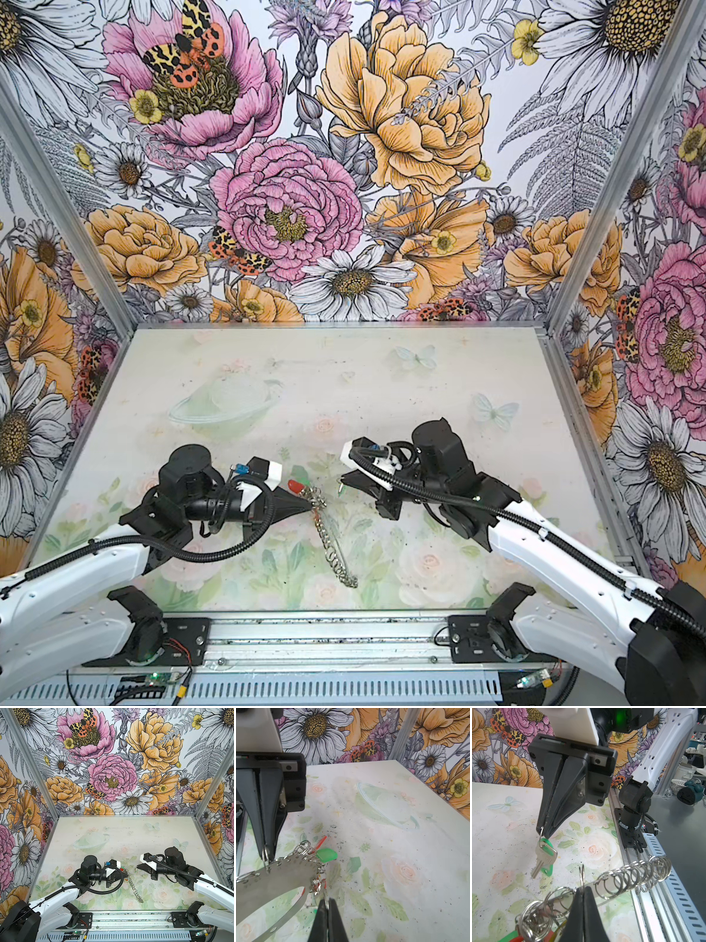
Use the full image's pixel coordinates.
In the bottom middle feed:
Estimate depth: point <429, 839>.
436 millimetres

Pick the farther one: point <372, 765> or point <461, 739>.
point <372, 765>

What depth does the camera see point <289, 932> at?
208 millimetres

What is the distance between the camera and point <385, 895>?
295 millimetres

From point <429, 839>, how far is point <461, 739>?
383 millimetres

